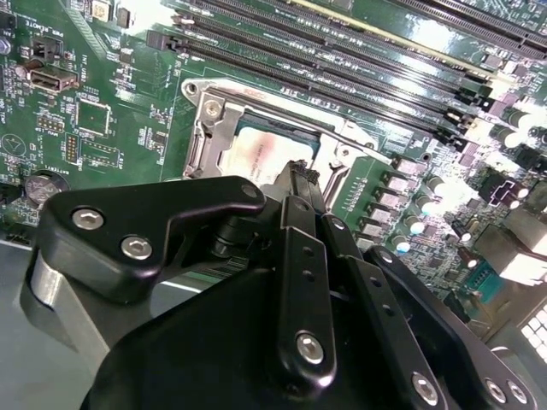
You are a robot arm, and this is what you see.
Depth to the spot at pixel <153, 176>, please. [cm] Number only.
18.7
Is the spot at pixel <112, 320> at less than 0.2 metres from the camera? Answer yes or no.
yes
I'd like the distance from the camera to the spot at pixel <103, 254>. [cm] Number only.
6.9
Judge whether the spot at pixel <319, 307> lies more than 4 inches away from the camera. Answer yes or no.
no
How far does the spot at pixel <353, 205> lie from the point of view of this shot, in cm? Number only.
19.4
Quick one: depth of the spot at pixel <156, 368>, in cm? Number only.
5.7
